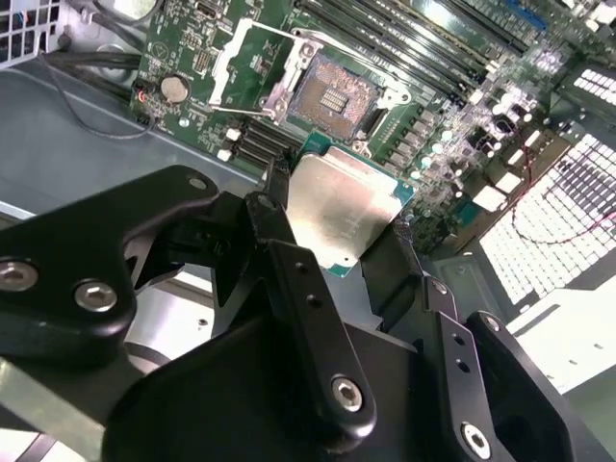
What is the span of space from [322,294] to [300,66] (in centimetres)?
23.8

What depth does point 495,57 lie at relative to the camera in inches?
10.81

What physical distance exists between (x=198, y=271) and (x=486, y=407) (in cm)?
16.8

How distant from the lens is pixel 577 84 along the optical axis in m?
0.267

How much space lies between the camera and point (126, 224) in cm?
7.9

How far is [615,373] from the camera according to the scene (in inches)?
19.90

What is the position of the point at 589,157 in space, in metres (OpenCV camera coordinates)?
(0.196, -0.050, 0.261)

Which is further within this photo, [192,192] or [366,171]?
[366,171]

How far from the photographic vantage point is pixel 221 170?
0.323 metres

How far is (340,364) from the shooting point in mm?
67

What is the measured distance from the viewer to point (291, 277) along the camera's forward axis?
82mm

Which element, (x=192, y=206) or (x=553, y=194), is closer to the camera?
(x=192, y=206)

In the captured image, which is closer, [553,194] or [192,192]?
[192,192]

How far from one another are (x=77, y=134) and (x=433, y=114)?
26.5 cm

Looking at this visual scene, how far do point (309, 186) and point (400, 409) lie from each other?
0.088 m

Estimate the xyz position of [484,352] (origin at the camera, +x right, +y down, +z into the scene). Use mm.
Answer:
(50, 35, 106)

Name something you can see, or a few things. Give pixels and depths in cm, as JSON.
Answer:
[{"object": "cpu cover", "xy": [220, 67], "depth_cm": 23.5}, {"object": "perforated panel", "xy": [552, 225], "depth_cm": 26.6}]

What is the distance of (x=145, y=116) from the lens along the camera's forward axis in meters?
0.308
